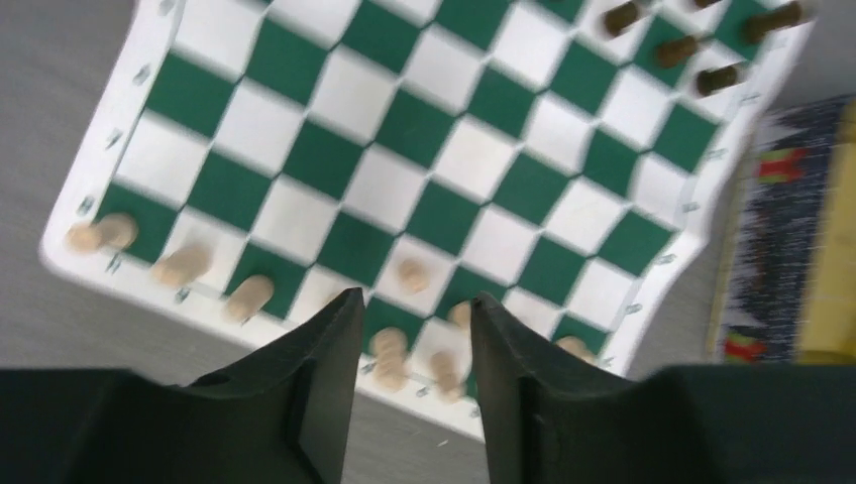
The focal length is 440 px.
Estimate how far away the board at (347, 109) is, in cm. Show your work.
Physical size ≈ 33.8 cm
Endpoints: (133, 25), (700, 248)
Apparent size = √((700 - 133)² + (248 - 25)²) = 609 px
Depth = focal length × physical size / apparent size = 440 × 33.8 / 609 = 24.4 cm
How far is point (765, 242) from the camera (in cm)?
25.3
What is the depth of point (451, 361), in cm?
26.0
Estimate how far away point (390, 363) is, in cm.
24.4
